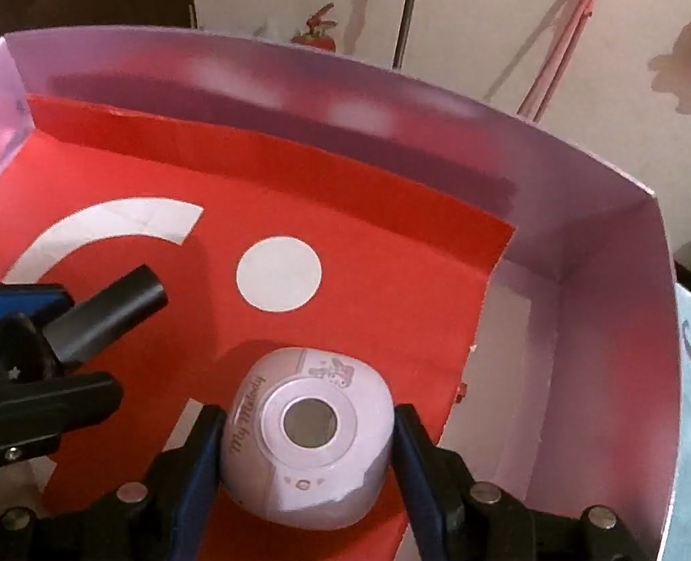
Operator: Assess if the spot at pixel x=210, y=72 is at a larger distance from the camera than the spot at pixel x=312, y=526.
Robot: Yep.
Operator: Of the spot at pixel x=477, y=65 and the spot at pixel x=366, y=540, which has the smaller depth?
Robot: The spot at pixel x=366, y=540.
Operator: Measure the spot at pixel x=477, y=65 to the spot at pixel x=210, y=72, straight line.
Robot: 1.039 meters.
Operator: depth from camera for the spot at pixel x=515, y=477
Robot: 0.128 meters.
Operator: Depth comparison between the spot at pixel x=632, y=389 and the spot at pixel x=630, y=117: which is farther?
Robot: The spot at pixel x=630, y=117.
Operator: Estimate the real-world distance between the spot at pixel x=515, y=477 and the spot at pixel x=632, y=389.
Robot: 0.055 meters.
